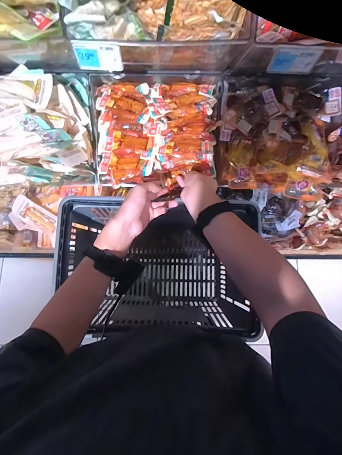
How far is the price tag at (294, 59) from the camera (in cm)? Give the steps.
Edge pixels: (266, 71), (323, 50)
True size ≈ 10.5 cm
Size in the image = sqrt((323 - 266)^2 + (71 - 50)^2) = 61 px
Focal length ≈ 240 px
Depth = focal length * true size / size in the image = 240 * 10.5 / 61 = 41.3 cm
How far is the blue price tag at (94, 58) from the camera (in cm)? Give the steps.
Edge pixels: (75, 55), (121, 57)
True size ≈ 8.0 cm
Size in the image = sqrt((121 - 75)^2 + (57 - 55)^2) = 46 px
Depth = focal length * true size / size in the image = 240 * 8.0 / 46 = 41.7 cm
